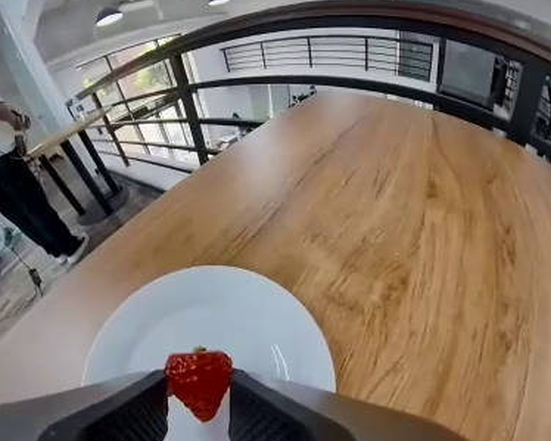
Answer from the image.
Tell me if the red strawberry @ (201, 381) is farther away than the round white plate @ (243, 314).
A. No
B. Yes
A

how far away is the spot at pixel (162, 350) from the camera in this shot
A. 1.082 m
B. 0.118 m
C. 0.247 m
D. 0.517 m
B

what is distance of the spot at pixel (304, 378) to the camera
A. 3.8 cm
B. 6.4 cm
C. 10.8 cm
C

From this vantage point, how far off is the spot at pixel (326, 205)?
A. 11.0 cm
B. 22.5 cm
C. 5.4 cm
B

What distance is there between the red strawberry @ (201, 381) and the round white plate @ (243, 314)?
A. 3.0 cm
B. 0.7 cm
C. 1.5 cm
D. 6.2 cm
D

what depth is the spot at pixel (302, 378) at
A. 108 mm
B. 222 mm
A

